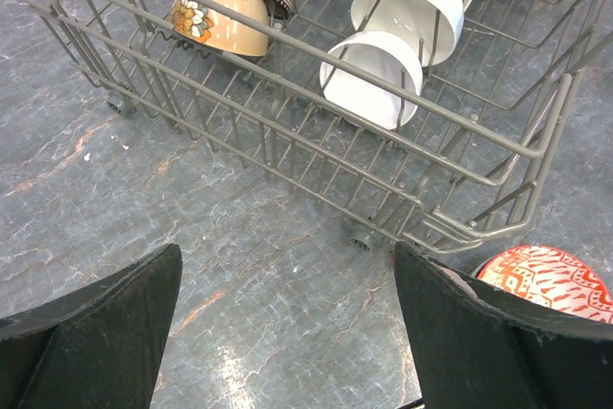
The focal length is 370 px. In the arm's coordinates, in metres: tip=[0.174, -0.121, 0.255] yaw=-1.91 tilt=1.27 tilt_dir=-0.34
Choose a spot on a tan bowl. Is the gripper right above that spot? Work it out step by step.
Tan bowl: at (201, 25)
Spot straight below the gripper: (292, 314)
Offset right in the picture ≈ -0.088 m
Offset up in the picture ≈ 0.270 m
Picture right, in the arm's axes = (cos(yaw), sin(yaw)) = (cos(-1.91), sin(-1.91)) = (-0.333, -0.943)
Picture up, in the arm's axes = (-sin(yaw), cos(yaw)) = (0.943, -0.333)
Move = offset right × picture right + offset up × picture up = -0.088 × (-0.333, -0.943) + 0.270 × (0.943, -0.333) = (0.284, -0.007) m
Goal = tip + move = (0.174, -0.121) + (0.284, -0.007) = (0.458, -0.128) m
Length of the move = √(0.284² + (-0.007)²) = 0.284 m
Lined up (within 0.02 m)? 0.284 ≥ 0.02, so no
